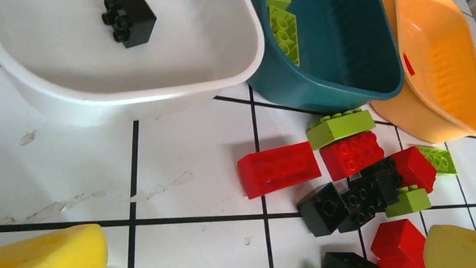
> left or right: which way does the white bin seen at 64,61 go to reach the teal bin seen at 349,68?
A: right
B: left
A
> Taking the lime green brick seen at 438,157 as the fixed target, in which direction, right or left, must the teal bin seen at 349,68 travel within the frame?
A: left
B: right
B
> Which vertical direction in the frame gets the teal bin seen at 349,68 over to the lime green brick seen at 438,157?
A: up
B: down
B
